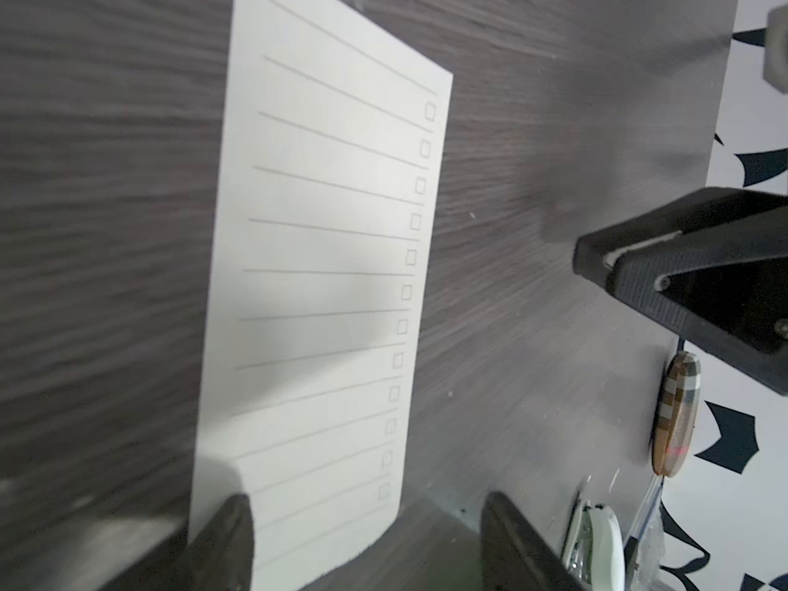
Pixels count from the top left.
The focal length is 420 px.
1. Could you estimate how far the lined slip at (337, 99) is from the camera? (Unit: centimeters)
9.6
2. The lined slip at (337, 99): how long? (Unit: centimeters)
14.0
